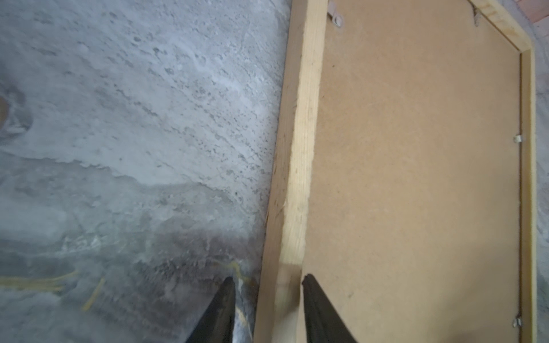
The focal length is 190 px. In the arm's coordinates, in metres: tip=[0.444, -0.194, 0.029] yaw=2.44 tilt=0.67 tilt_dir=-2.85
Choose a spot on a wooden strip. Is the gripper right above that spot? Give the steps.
Wooden strip: pixel (290, 183)
Where the gripper would land: (267, 288)
Offset right in the picture ≈ 0.010 m
Offset up in the picture ≈ 0.047 m
Picture right, in the arm's axes = (cos(yaw), sin(yaw)) = (cos(2.44), sin(2.44)) = (-0.764, 0.645)
Picture up, in the arm's axes = (-sin(yaw), cos(yaw)) = (-0.645, -0.764)
Move = offset right · picture right + offset up · picture up = 0.010 · (-0.764, 0.645) + 0.047 · (-0.645, -0.764) = (-0.038, -0.029) m
Target = tip + move = (0.444, -0.194) + (-0.038, -0.029) = (0.406, -0.223) m
Distance to move = √((-0.038)² + (-0.029)²) = 0.048 m
Lined up (within 0.02 m)? 0.048 ≥ 0.02, so no
